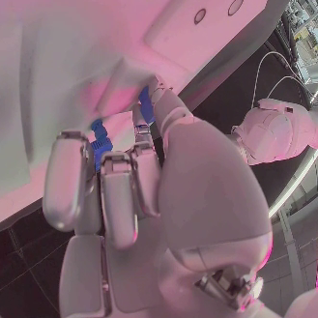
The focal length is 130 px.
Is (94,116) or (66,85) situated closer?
(66,85)

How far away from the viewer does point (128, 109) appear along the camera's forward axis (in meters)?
0.139

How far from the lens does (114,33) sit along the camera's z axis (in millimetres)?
58

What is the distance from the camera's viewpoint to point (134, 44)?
7.4 cm

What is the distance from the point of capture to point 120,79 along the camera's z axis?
0.093m

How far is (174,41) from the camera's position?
8.8 cm

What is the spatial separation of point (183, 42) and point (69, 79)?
0.095 meters

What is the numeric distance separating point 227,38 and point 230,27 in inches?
1.11

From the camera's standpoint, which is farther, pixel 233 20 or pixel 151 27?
pixel 233 20

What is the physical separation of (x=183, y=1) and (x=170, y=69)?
71 millimetres

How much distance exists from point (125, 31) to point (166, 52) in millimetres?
45

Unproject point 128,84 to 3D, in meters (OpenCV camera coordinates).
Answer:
(-0.028, -0.051, 0.104)

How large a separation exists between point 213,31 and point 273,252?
10.136 ft

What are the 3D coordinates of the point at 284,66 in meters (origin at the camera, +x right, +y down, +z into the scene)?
(0.588, -0.332, 0.360)

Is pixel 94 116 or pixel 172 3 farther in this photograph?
pixel 94 116

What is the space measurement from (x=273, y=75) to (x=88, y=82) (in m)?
0.728

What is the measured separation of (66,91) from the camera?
6.8 cm

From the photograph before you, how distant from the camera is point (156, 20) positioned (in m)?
0.065

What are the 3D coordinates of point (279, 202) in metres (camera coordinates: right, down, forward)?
(1.941, 0.660, 1.558)

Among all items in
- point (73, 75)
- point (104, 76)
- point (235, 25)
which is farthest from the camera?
point (235, 25)

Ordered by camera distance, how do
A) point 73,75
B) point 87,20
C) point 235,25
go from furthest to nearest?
point 235,25, point 73,75, point 87,20

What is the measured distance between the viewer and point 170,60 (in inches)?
4.38

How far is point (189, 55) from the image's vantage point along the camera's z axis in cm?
12.3
